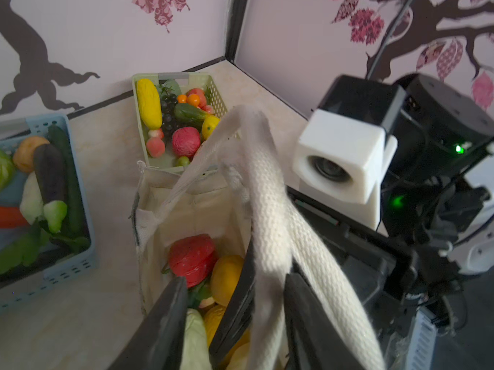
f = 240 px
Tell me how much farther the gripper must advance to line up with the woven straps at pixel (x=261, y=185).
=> 0.026 m
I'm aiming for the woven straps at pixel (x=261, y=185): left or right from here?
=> right
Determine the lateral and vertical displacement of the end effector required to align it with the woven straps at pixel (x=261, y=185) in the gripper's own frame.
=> right: 0.013 m / up: 0.028 m
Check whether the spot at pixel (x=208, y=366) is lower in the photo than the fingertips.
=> yes
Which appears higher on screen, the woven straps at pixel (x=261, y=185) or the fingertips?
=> the woven straps at pixel (x=261, y=185)
